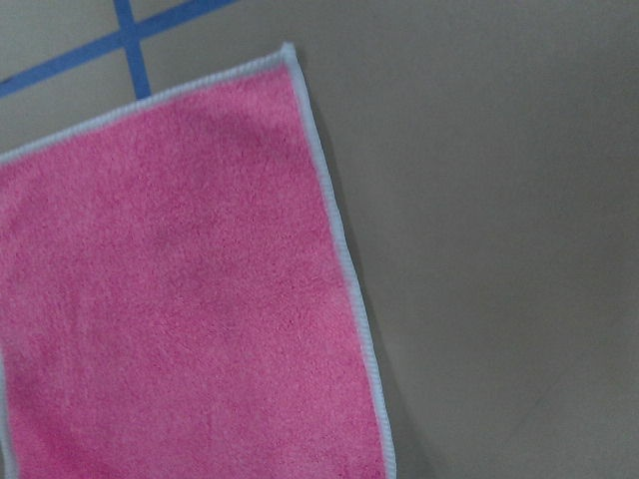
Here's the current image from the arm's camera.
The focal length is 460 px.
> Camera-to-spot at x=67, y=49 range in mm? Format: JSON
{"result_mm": 267}
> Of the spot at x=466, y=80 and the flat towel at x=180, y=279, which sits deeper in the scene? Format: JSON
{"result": "flat towel at x=180, y=279"}
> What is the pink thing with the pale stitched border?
A cloth or small towel
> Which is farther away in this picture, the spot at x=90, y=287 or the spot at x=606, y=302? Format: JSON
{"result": "spot at x=90, y=287"}
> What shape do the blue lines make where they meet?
A cross
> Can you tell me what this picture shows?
A pink cloth with a pale edge lies flat on a plain grayish surface, with crossing blue lines near the top left corner.
